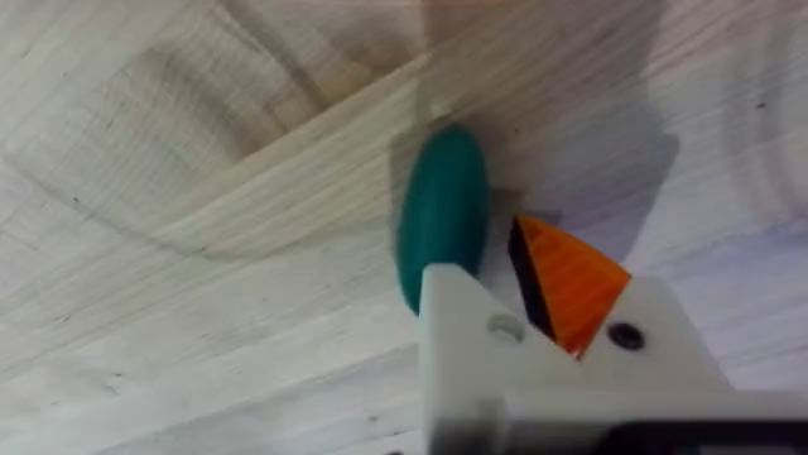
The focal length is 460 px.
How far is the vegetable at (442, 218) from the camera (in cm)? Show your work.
Actual size ≈ 3.6 cm
Edge pixels: (399, 212), (487, 226)
Size in the image = √((487 − 399)² + (226 − 212)²) = 89 px
Depth = focal length × actual size / size in the image = 460 × 3.6 / 89 = 18.6 cm
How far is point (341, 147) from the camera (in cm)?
17.3
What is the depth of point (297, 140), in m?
0.172
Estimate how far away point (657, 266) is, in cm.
20.2
